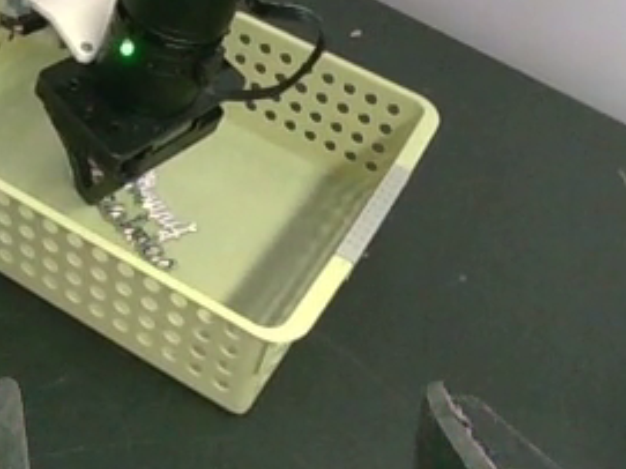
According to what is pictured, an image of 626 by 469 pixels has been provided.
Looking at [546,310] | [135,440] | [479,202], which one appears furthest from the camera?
[479,202]

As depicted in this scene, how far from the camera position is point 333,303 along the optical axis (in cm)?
53.0

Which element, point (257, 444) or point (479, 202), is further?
point (479, 202)

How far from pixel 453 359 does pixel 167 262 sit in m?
0.169

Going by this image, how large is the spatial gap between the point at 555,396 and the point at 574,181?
184mm

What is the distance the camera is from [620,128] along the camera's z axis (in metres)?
0.702

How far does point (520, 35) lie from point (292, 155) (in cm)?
27.5

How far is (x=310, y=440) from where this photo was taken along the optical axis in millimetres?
469

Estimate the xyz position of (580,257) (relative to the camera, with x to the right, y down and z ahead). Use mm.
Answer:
(169, 13, 600)

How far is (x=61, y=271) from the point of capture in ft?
1.475

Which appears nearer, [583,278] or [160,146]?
[160,146]

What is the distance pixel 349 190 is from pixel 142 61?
20.6 centimetres

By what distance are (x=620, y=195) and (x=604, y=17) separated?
0.161m

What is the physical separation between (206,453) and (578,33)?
1.561 feet

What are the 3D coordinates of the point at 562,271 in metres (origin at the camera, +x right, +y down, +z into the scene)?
(0.154, 0.021, 0.587)

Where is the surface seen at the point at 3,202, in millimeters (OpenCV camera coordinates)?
(-150, -15, 427)

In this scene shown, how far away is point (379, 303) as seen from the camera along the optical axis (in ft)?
1.763

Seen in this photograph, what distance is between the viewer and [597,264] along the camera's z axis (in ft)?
1.965

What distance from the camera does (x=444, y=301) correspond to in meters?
0.550

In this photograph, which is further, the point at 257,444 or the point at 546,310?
the point at 546,310

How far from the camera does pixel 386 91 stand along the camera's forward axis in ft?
1.781

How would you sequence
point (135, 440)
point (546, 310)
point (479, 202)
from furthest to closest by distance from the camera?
1. point (479, 202)
2. point (546, 310)
3. point (135, 440)

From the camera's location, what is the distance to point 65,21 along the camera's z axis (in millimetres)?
458
